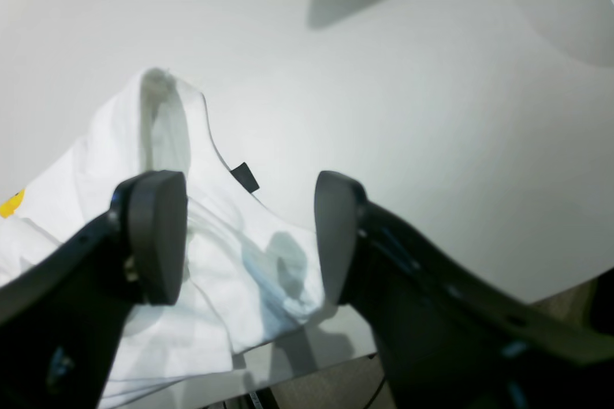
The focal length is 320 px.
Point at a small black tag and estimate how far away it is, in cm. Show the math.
Position in the image: (242, 174)
Endpoints: (237, 166), (254, 190)
Size in the image = √((254 − 237)² + (190 − 166)²) = 29 px
Actual size ≈ 2.1 cm
Distance from the camera = focal length × actual size / size in the image = 320 × 2.1 / 29 = 23.2 cm
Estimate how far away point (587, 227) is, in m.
0.17
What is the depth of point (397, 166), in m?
0.19
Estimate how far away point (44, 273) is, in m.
0.07
